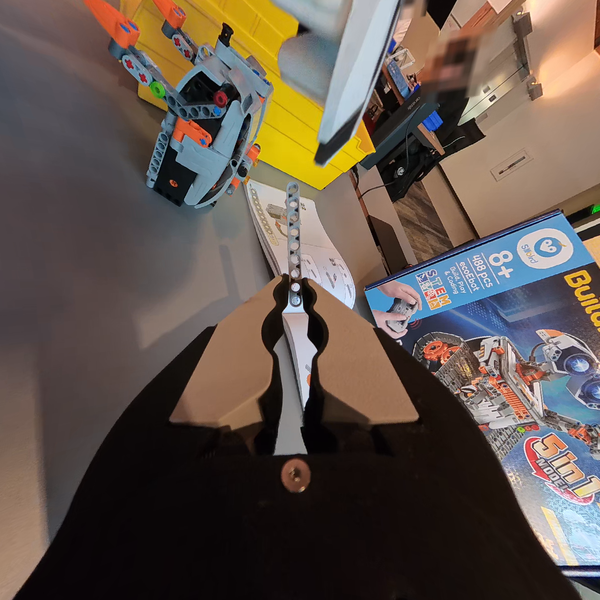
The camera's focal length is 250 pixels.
<question>The yellow bin located at [292, 126] is further than point [243, 423] by how much? Give it in mm. Format: JSON</question>
<answer>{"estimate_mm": 239}</answer>
<question>does point [32, 502] sit closer to the lens than point [44, 362] does
Format: JSON</question>
<answer>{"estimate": true}</answer>
<question>From the camera's point of view, which is nearer: point [155, 388] or point [1, 270]? Format: JSON</question>
<answer>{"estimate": "point [155, 388]"}</answer>
<question>Tell which is farther away: point [176, 306] or the blue kit box located at [487, 357]. Format: JSON</question>
<answer>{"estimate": "blue kit box located at [487, 357]"}</answer>
<question>How far back from the lens is point [443, 403]? Give it in mm. Format: JSON</question>
<answer>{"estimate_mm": 68}</answer>
